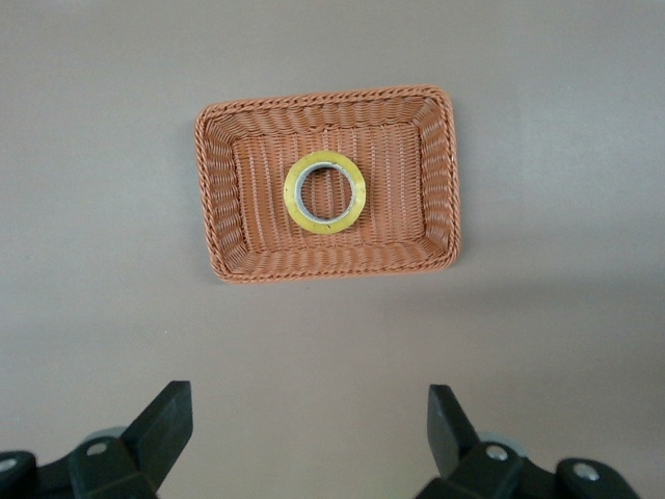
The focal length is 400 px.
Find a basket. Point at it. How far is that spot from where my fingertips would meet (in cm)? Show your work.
Where the fingertips would meet: at (310, 406), depth ≈ 16.4 cm
Basket: at (396, 130), depth ≈ 58.3 cm
Ahead = object depth − fingertip depth = 58.3 − 16.4 = 41.9 cm
Right of the fingertips ≈ 9.8 cm
Down from the fingertips ≈ -24.1 cm
Distance = √(ahead² + right² + down²) = √(41.9² + 9.8² + (-24.1)²) = 49.3 cm
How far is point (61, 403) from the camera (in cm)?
66.0
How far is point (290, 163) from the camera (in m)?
0.595
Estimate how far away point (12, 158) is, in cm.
61.1
